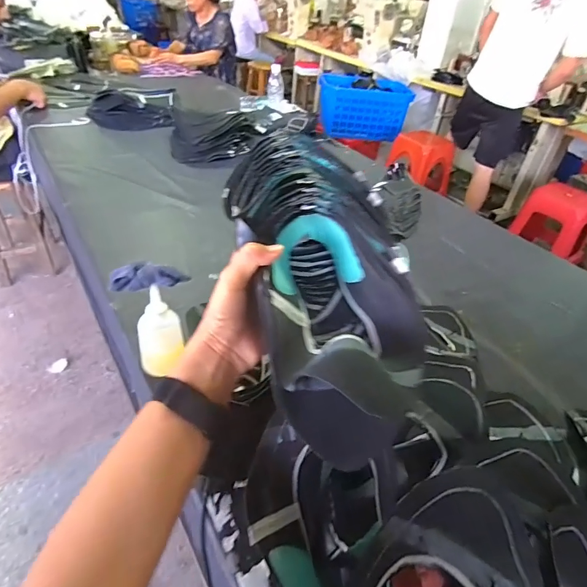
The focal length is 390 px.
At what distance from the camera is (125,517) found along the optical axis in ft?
0.897

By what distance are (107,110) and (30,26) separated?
0.953 m

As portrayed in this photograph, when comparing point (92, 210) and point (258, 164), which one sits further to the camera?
point (92, 210)

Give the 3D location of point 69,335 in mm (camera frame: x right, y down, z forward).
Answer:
(-860, 158, 1537)

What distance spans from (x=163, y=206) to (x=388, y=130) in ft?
6.671

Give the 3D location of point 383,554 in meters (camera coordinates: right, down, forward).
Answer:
(0.075, 0.216, 0.327)

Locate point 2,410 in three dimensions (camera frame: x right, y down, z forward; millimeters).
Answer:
(-913, 364, 1271)

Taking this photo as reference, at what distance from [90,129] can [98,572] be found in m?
1.494

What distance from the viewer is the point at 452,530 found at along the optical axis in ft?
1.101

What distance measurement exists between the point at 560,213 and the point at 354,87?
147.6cm

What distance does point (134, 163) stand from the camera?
1225 mm

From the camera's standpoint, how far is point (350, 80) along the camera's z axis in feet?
8.306

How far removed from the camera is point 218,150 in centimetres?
127.6

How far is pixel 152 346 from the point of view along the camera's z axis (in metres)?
0.563

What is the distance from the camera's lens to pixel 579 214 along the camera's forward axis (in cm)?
195.4

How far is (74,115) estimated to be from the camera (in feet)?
4.753

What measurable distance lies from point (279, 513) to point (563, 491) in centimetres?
28.7

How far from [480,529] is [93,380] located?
1.386 metres

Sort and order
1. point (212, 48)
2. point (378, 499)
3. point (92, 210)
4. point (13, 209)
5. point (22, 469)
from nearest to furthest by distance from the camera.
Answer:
point (378, 499) < point (92, 210) < point (22, 469) < point (13, 209) < point (212, 48)

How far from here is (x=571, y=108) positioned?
2.209 metres

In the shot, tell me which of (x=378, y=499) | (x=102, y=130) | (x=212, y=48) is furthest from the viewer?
(x=212, y=48)

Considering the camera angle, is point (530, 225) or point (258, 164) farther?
point (530, 225)

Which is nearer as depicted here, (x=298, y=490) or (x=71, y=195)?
(x=298, y=490)
